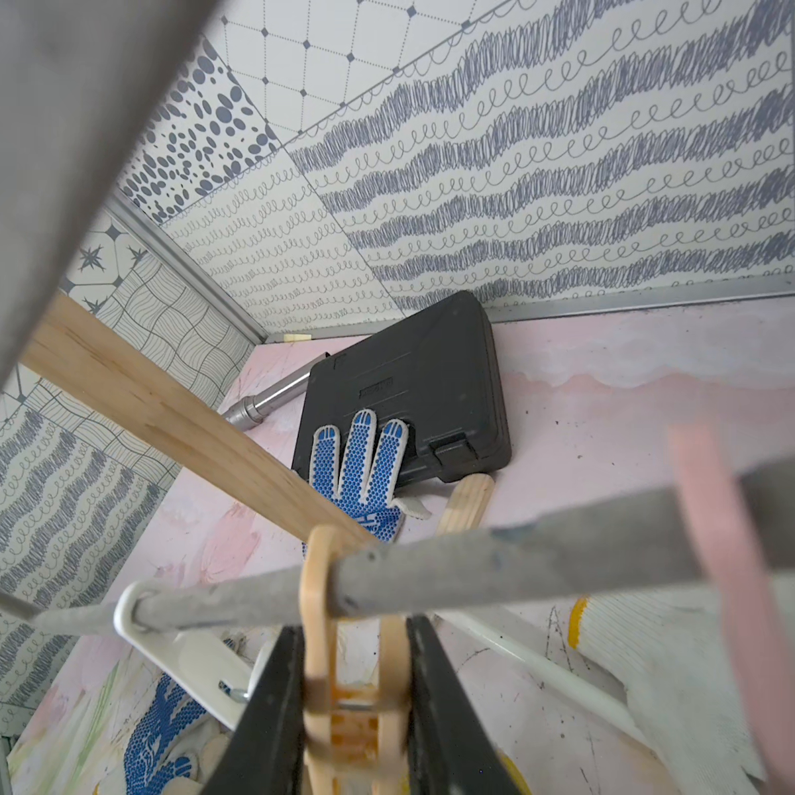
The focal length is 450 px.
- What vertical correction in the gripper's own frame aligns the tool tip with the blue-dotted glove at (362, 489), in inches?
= 7.4 down
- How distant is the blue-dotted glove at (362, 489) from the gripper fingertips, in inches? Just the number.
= 13.4
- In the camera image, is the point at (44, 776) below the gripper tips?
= yes
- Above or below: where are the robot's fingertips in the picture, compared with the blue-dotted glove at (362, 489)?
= below
